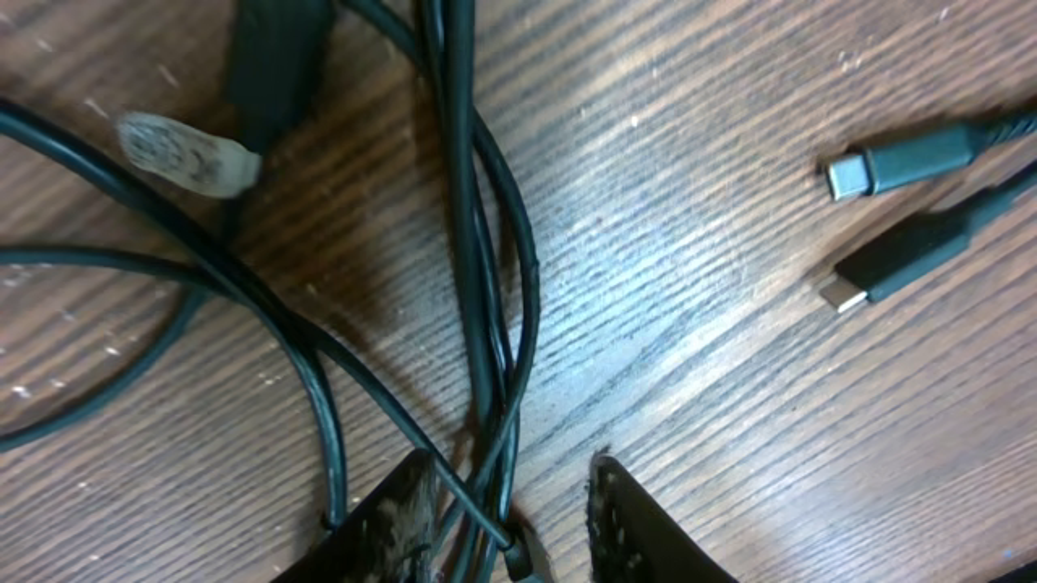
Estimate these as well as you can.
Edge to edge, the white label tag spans 10 millimeters.
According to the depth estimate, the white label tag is 89 millimeters from the camera.
